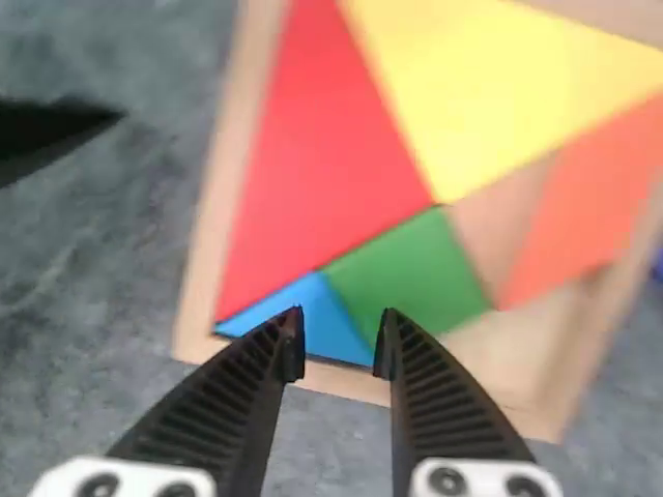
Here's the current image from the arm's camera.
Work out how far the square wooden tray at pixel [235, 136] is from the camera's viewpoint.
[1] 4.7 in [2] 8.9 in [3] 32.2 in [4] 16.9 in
[1] 4.7 in
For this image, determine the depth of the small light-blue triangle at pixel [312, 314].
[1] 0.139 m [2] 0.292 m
[1] 0.139 m
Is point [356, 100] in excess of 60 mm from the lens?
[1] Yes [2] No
[1] Yes
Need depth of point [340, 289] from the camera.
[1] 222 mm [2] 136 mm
[2] 136 mm
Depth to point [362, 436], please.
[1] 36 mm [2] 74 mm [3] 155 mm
[3] 155 mm
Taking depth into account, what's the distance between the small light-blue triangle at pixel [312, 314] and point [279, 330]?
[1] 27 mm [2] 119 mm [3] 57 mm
[1] 27 mm
